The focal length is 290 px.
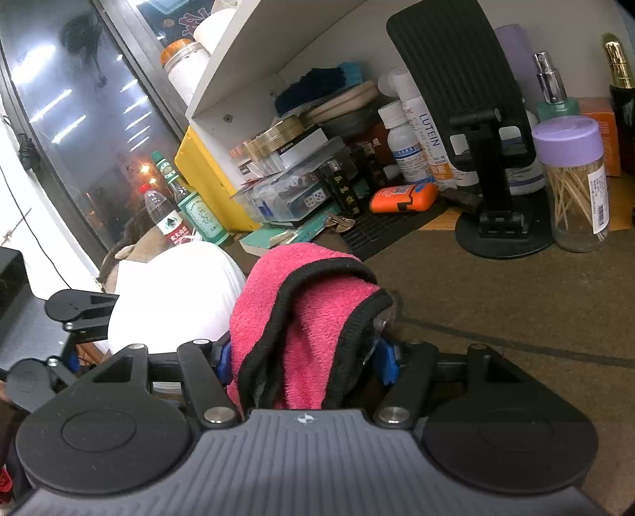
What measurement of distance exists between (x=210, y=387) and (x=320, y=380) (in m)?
0.039

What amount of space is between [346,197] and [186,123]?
88.9cm

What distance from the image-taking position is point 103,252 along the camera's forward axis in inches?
33.32

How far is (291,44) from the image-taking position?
0.304 meters

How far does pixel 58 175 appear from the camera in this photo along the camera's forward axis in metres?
0.733

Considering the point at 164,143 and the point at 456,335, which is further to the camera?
the point at 164,143

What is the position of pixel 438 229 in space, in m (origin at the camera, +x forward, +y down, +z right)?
(0.231, -0.026, 0.110)

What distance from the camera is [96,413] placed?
45 millimetres

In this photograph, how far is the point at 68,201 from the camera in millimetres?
753

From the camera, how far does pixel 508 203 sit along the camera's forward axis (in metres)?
0.160

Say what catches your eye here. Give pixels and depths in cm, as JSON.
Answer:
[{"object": "folded pink cloth", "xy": [302, 318], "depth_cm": 10.2}, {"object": "black phone stand", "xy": [488, 159], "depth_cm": 15.3}, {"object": "white bottle", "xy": [425, 139], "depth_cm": 24.8}, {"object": "orange case", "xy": [403, 197], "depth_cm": 25.4}]

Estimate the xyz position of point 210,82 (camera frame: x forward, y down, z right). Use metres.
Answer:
(0.277, -0.200, -0.107)

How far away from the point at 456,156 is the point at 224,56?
22.0 centimetres

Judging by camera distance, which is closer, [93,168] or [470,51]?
[470,51]

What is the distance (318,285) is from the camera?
0.107 metres

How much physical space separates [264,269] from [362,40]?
33.4cm

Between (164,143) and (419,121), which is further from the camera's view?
(164,143)

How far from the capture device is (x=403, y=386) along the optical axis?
6.7cm
